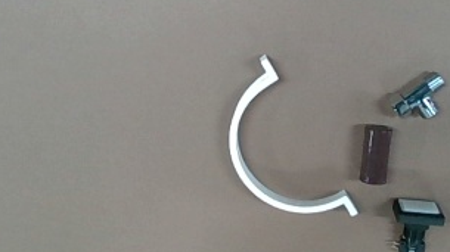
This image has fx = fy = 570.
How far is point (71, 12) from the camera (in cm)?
61.7
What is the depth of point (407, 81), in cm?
61.4
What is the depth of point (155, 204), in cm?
65.5
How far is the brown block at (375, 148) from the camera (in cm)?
60.9
